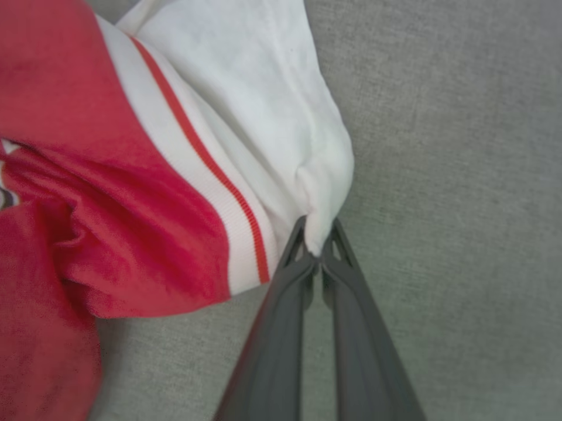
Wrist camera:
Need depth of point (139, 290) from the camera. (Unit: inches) roughly 4.4 inches
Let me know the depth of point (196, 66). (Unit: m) roughly 0.117 metres
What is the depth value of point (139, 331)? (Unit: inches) roughly 5.0 inches
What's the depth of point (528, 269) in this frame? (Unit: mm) roughly 115 millimetres
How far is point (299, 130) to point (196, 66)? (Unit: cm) roughly 4.9 centimetres
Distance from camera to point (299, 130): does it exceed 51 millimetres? yep
